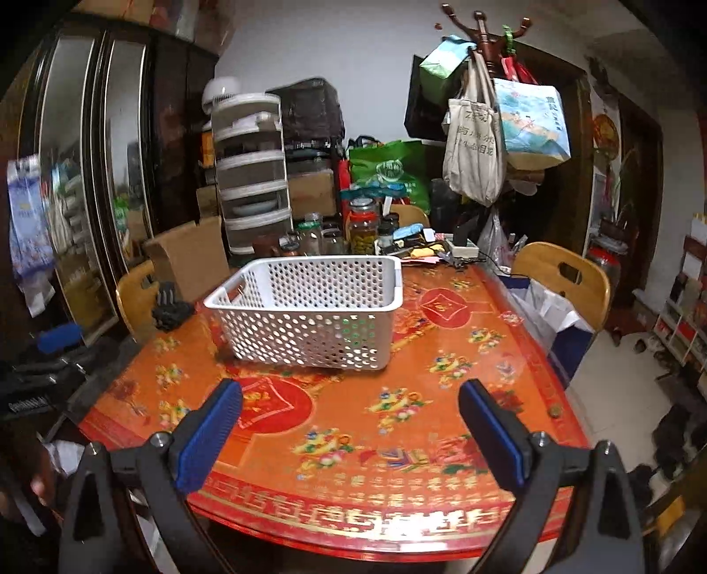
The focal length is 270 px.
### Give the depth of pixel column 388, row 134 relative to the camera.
53.1 inches from the camera.

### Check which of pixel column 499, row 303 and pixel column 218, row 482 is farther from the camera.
Pixel column 499, row 303 lies farther out.

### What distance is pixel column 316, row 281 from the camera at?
Somewhere near 22.0 inches.

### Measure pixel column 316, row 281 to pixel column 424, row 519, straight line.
It comes to 18.4 inches.

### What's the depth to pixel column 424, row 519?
Around 8.1 inches.

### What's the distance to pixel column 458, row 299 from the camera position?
Looks like 23.7 inches.

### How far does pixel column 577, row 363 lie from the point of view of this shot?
It's roughly 19.7 inches from the lens.

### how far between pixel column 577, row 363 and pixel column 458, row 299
About 14.9 inches apart.

